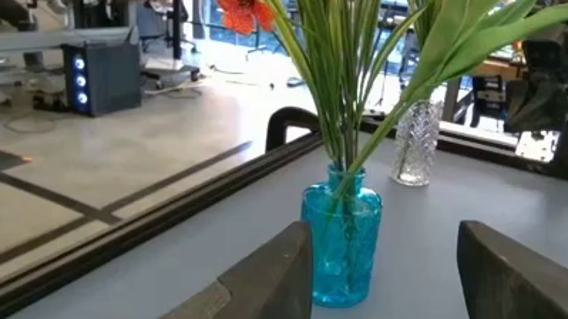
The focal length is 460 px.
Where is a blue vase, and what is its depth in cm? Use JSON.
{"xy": [340, 215], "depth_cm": 34.7}
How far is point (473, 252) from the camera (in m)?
0.10
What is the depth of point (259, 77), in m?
4.78
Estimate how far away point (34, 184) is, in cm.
224.2
